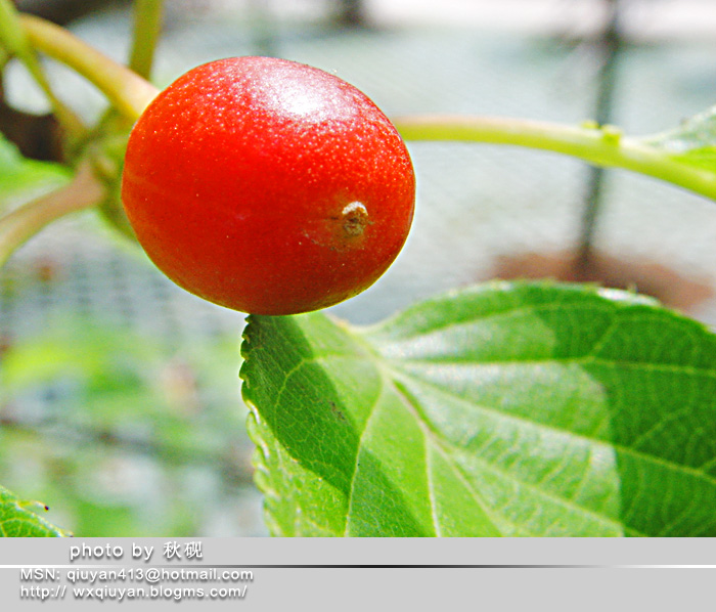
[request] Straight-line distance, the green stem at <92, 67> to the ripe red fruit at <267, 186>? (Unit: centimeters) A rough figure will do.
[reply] 2 cm.
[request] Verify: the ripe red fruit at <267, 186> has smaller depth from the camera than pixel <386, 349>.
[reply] Yes.
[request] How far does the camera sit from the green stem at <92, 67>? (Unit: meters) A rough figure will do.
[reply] 0.06 m.
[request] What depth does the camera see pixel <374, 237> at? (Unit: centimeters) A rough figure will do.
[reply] 5 cm.
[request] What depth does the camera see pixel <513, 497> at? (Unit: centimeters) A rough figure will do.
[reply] 7 cm.
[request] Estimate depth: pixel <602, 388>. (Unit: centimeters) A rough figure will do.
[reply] 7 cm.
